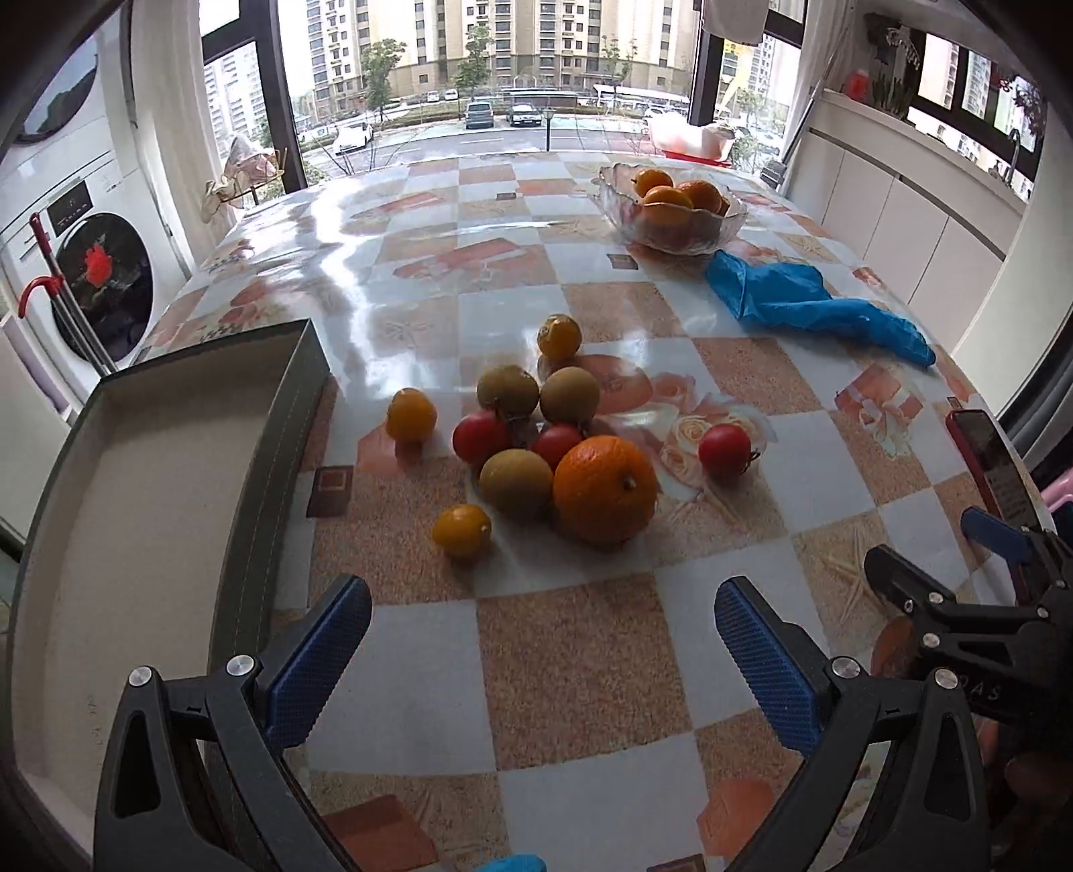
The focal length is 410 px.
true width of the small yellow fruit at pixel (560, 334)	2.3 centimeters
the small yellow fruit at pixel (560, 334) camera depth	19.5 centimeters
depth reading for the small orange fruit at pixel (411, 413)	16.5 centimeters
